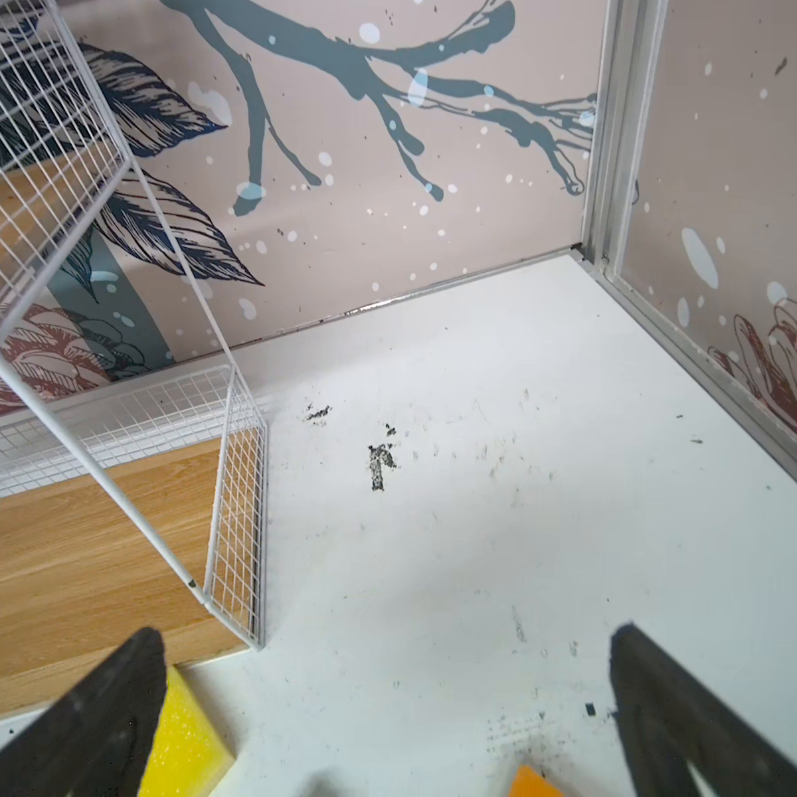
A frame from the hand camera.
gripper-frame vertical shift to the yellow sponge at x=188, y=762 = down: 19.8 cm
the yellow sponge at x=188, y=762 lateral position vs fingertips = left: 11.0 cm
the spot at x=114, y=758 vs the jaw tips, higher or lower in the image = lower
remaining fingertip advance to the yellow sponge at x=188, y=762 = 7.6 cm
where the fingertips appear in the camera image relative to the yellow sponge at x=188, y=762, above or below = above
